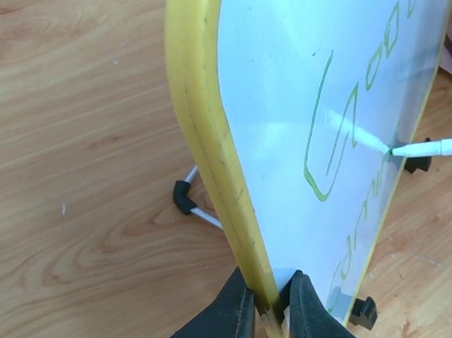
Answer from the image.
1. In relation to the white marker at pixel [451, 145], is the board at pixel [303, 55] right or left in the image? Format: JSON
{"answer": "left"}
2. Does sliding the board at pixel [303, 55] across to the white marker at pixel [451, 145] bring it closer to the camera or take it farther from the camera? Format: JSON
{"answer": "farther"}
